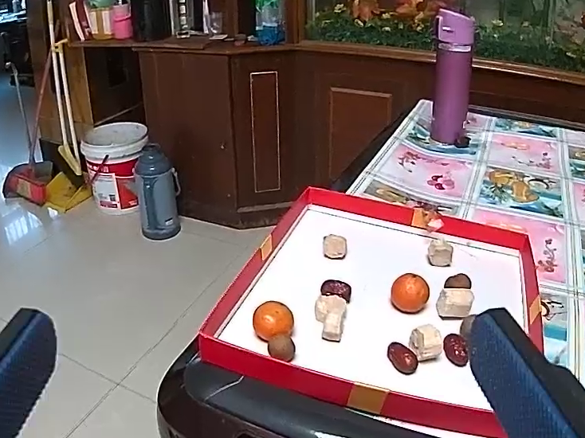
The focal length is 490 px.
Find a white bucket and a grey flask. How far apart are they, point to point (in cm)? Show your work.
White bucket: at (115, 168), depth ≈ 198.1 cm
Grey flask: at (156, 201), depth ≈ 183.7 cm
Gap in the image plane ≈ 24.6 cm
Depth gap = 198.1 - 183.7 = 14.4 cm
Distance = sqrt(gap in the image plane^2 + depth gap^2) = sqrt(24.6^2 + 14.4^2) = 28.5 cm
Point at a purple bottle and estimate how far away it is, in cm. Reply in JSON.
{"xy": [453, 76], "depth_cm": 73.6}
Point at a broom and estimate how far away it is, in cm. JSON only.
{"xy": [31, 180], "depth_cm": 220.5}
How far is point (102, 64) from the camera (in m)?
2.172
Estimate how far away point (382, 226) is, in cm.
52.9
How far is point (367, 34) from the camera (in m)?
1.620
